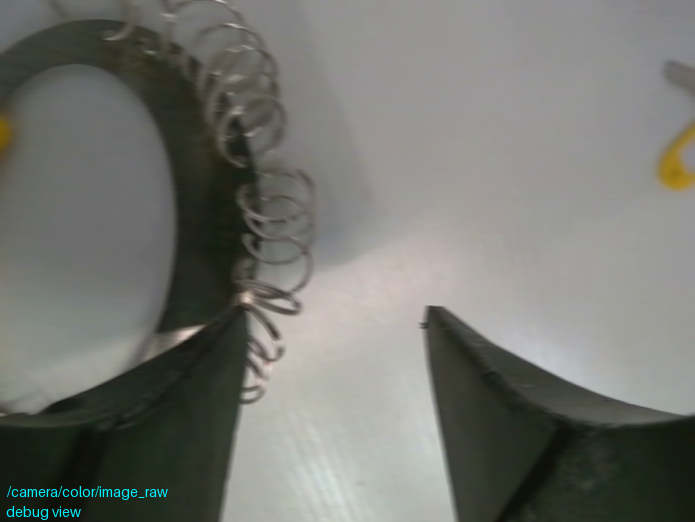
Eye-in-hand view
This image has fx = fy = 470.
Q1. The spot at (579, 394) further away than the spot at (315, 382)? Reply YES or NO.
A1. NO.

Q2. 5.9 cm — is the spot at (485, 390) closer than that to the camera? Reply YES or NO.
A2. NO.

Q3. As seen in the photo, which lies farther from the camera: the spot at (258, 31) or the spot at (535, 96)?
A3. The spot at (535, 96).

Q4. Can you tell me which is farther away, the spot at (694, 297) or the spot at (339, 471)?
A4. The spot at (694, 297).

